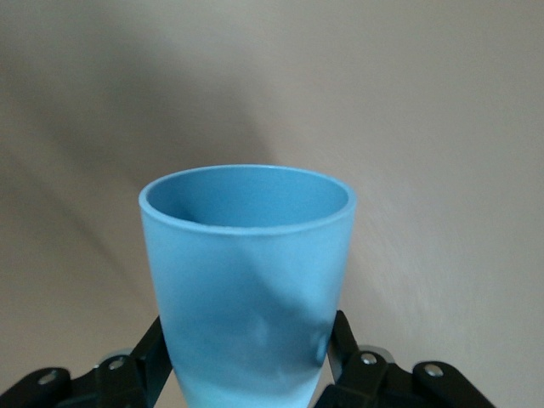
Q: Need the closer of the light-blue cup at pixel (246,280) and the spot at (381,284) to the camera.
A: the light-blue cup at pixel (246,280)
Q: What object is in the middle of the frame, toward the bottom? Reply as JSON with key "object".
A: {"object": "cup"}
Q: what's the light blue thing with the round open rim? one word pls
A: Cup
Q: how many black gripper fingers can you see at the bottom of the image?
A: Two gripper fingers
